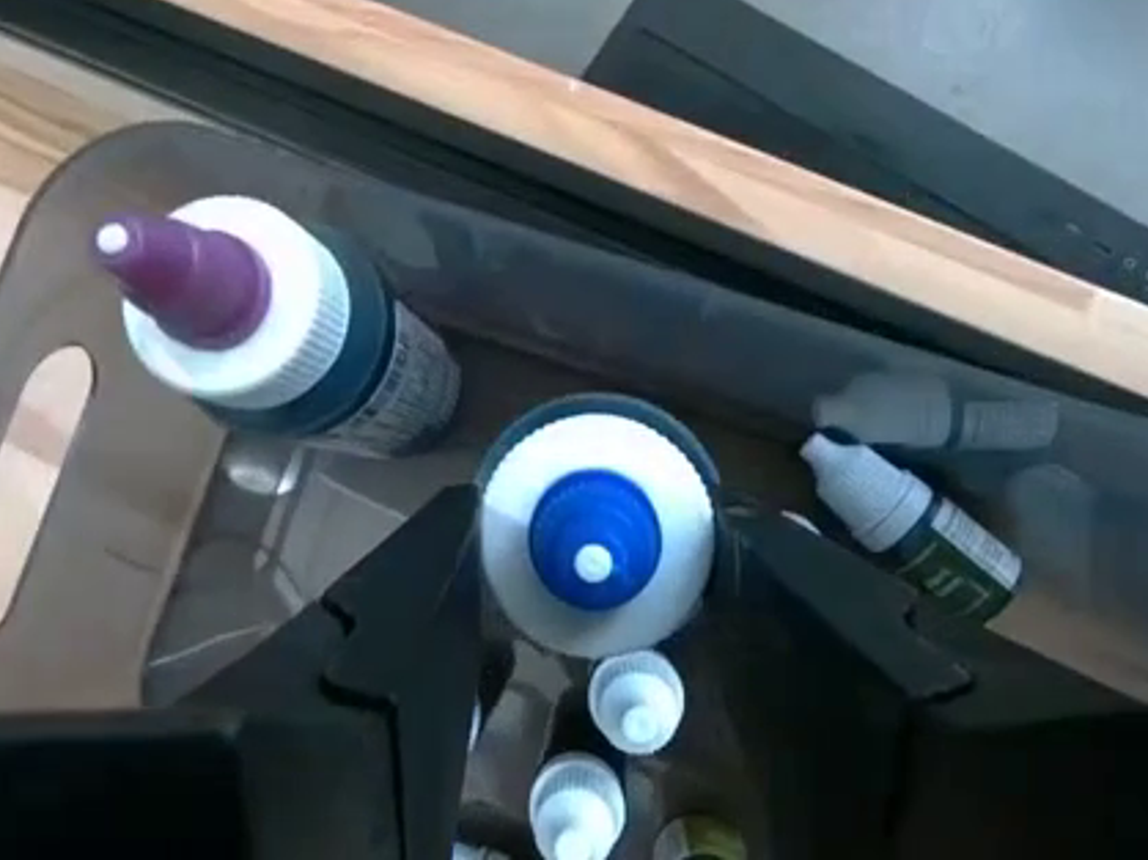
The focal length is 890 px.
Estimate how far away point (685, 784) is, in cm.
19.4
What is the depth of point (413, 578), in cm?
7.8
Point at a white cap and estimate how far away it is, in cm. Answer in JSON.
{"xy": [630, 696], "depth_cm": 15.8}
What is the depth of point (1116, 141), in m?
1.02
